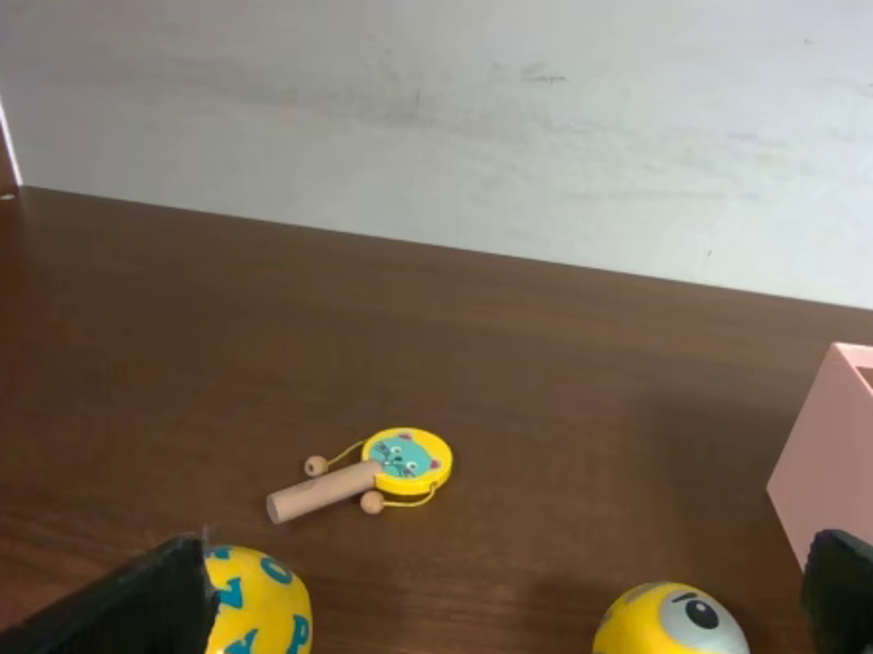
Name the side of the yellow one-eyed egg located at (668, 641) where the wooden handle located at (317, 491) is, left or right.
left
If x-coordinates increased from the right edge toward the left edge, would the yellow one-eyed egg located at (668, 641) have a lower x-coordinate than the wooden handle located at (317, 491)?
yes
